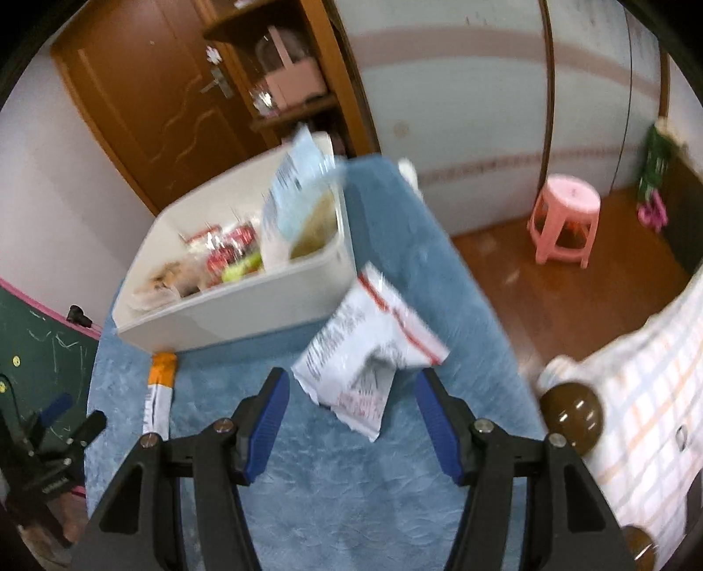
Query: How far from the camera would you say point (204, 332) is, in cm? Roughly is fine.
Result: 24 cm.
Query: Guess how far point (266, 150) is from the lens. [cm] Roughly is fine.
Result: 122 cm.
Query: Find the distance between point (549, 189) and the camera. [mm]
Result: 757 mm.
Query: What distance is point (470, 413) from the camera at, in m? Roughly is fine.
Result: 0.08 m.
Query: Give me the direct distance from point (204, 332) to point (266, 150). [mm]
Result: 1322 mm.
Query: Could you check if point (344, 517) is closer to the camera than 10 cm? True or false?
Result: False.
